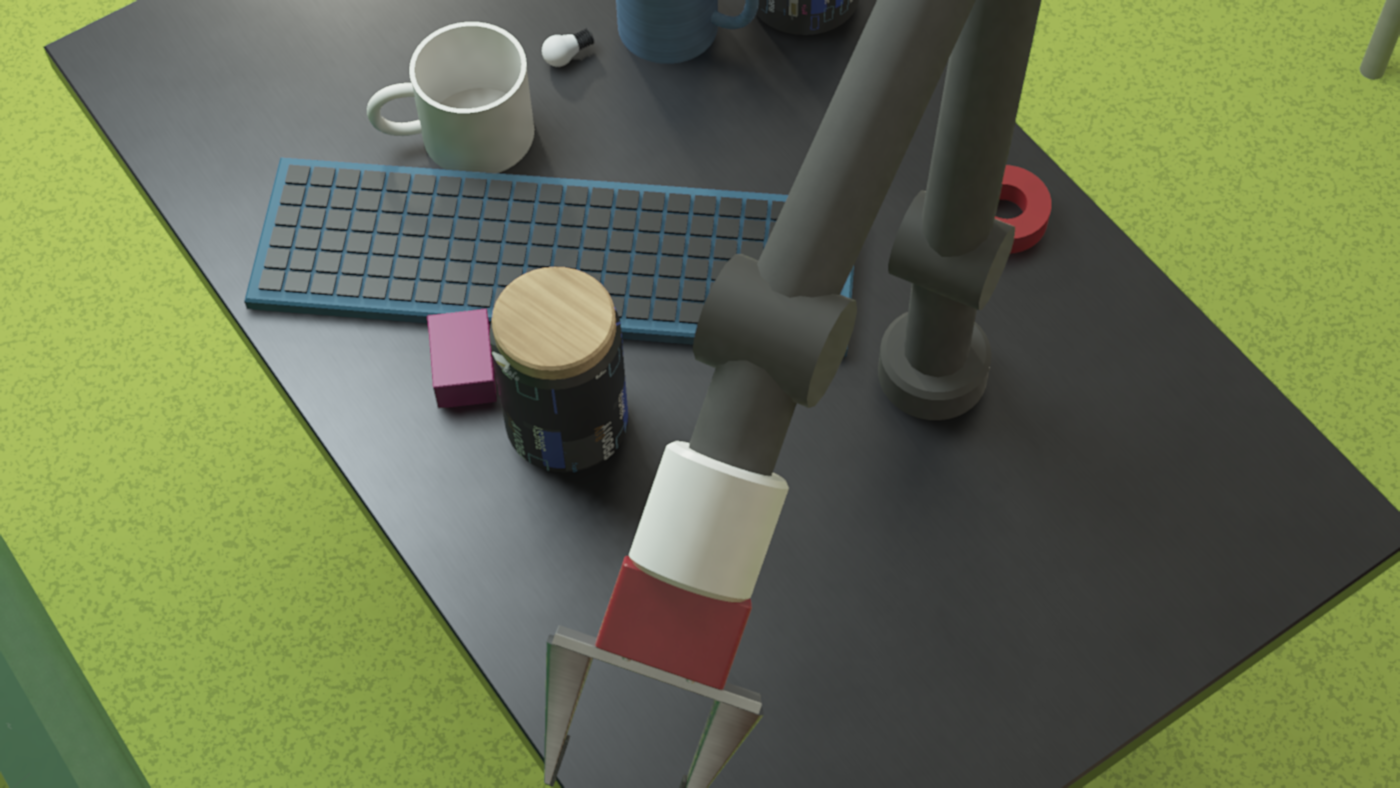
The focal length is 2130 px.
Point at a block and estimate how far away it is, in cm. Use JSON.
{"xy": [461, 359], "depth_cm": 148.3}
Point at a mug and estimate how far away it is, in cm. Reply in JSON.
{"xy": [466, 82], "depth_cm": 163.2}
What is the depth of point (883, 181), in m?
1.05
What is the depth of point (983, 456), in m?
1.47
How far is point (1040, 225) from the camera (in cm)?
154.8
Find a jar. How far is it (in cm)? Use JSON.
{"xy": [560, 369], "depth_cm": 135.5}
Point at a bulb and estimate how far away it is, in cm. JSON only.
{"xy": [566, 47], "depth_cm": 163.9}
